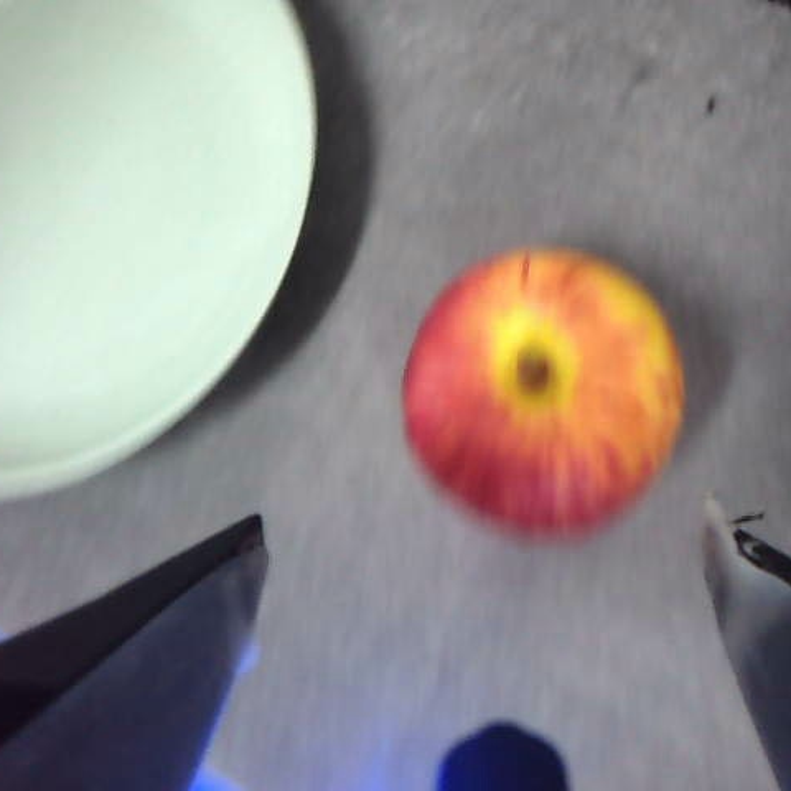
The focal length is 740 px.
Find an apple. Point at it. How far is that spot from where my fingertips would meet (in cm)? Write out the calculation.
Where the fingertips would meet: pixel (490, 536), depth ≈ 13.4 cm
Apple: pixel (541, 388), depth ≈ 18.4 cm
Forward = object depth - fingertip depth = 18.4 - 13.4 = 5.0 cm
Right of the fingertips ≈ 1.3 cm
Down from the fingertips ≈ -2.7 cm
Total distance = √(forward² + right² + down²) = √(5.0² + 1.3² + (-2.7)²) = 5.8 cm
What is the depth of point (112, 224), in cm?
25.2
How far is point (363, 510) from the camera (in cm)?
23.7
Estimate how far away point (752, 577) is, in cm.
11.4
